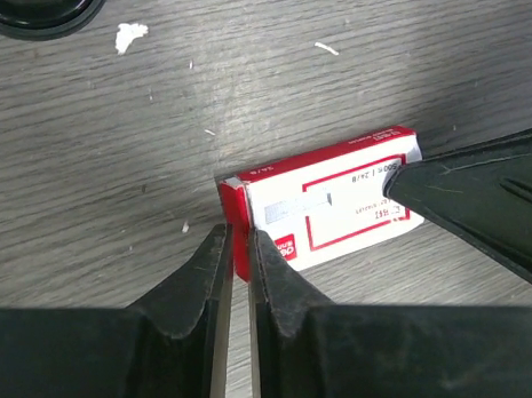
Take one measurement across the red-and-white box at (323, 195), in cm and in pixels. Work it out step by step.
Physical size ≈ 4.0 cm
Endpoints: (310, 152), (341, 254)
Size in the image = √((341 − 310)² + (254 − 152)²) = 107 px
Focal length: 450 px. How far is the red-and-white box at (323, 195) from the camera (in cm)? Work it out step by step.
Depth = focal length × physical size ÷ size in the image = 450 × 4.0 ÷ 107 = 16.8 cm
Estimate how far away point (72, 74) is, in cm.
12.4
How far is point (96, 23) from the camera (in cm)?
12.2
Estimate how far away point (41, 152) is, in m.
0.127
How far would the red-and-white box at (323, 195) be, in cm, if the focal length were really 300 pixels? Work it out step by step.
Depth = focal length × physical size ÷ size in the image = 300 × 4.0 ÷ 107 = 11.2 cm
